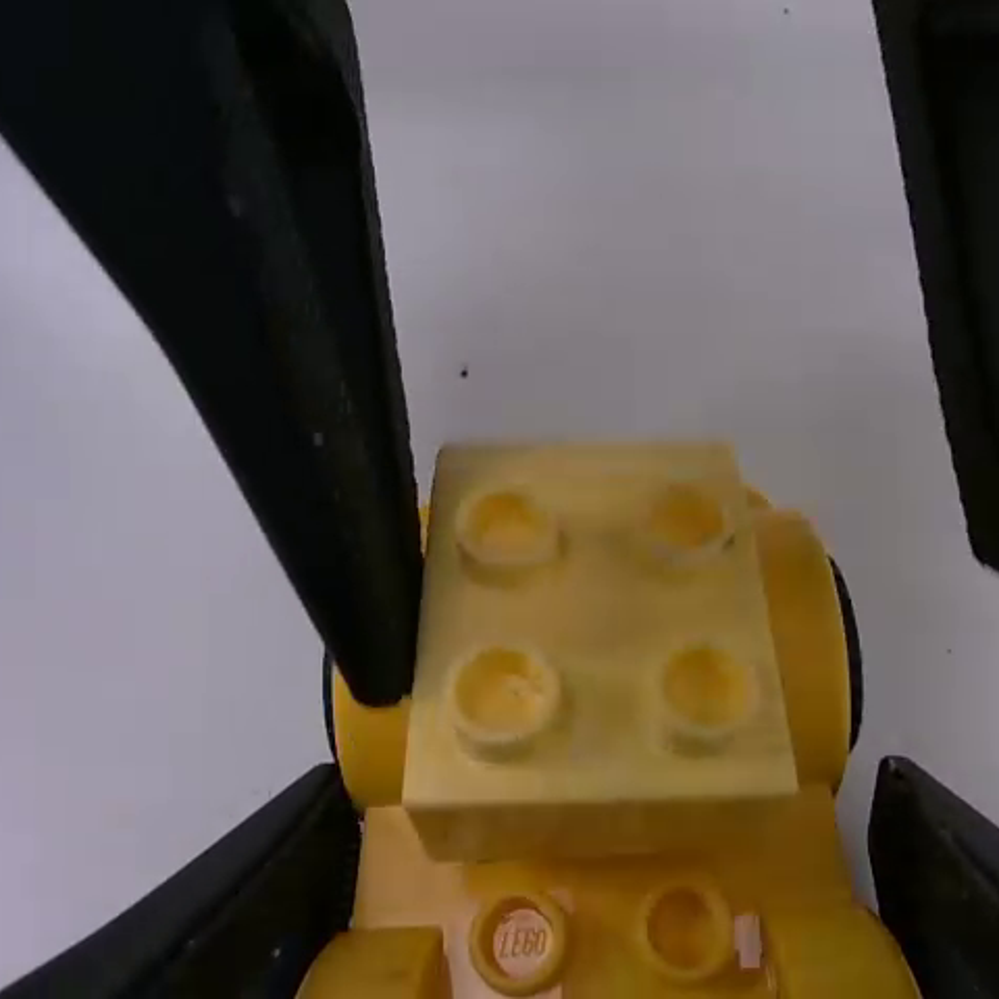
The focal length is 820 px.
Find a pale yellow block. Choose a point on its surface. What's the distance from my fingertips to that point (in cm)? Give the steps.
Where the fingertips would meet: pixel (610, 808), depth: about 9.5 cm
Pale yellow block: pixel (604, 560), depth: about 8.0 cm
Forward = object depth - fingertip depth = 8.0 - 9.5 = -1.5 cm
Right of the fingertips: about -0.1 cm
Down from the fingertips: about -3.0 cm
Distance = sqrt(forward^2 + right^2 + down^2) = sqrt((-1.5)^2 + (-0.1)^2 + (-3.0)^2) = 3.4 cm
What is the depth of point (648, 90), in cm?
20.8
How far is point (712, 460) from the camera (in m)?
0.087
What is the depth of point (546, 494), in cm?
8.5
